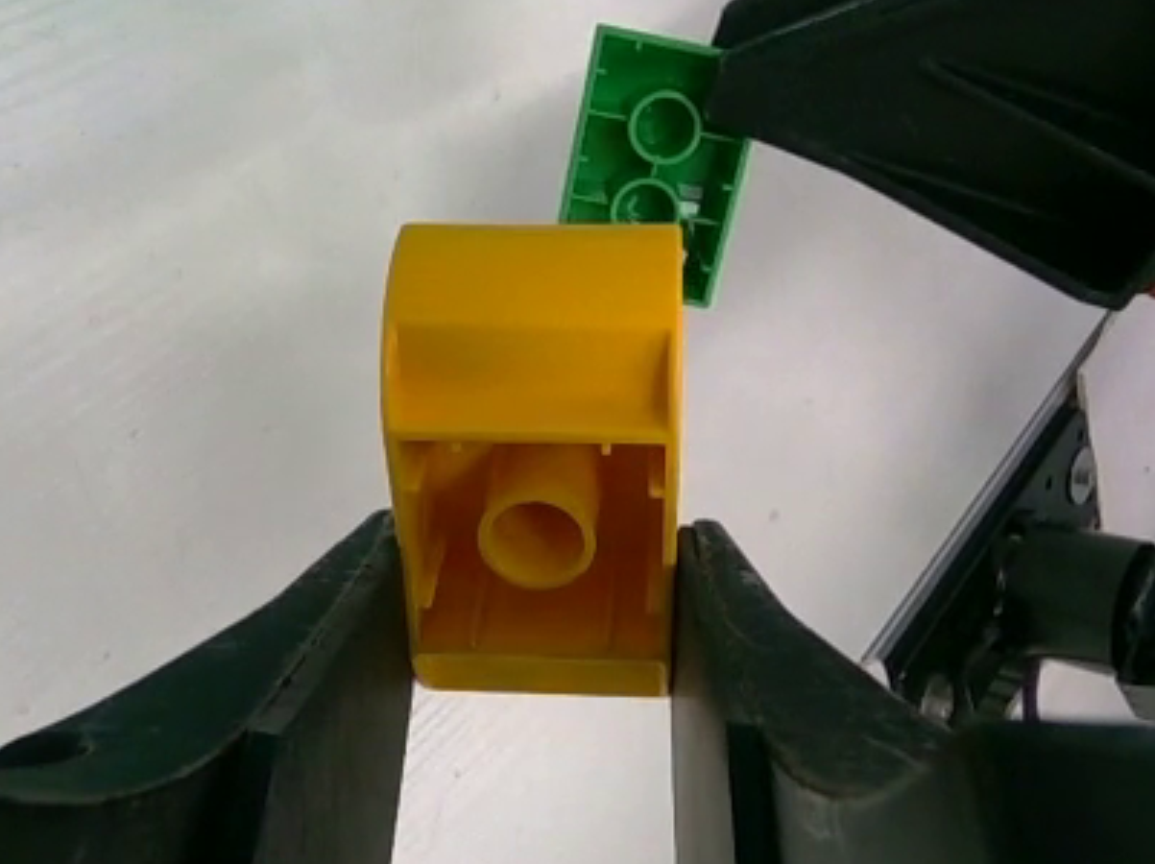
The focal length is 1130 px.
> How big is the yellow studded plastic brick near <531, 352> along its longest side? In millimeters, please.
It's 55 mm long.
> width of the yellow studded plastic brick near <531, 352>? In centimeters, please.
About 3.1 cm across.
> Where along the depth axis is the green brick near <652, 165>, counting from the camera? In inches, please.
I'd say 7.9 in.
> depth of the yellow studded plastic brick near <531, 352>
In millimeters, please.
It's 117 mm away.
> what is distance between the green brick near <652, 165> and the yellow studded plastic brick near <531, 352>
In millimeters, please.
Just about 94 mm.
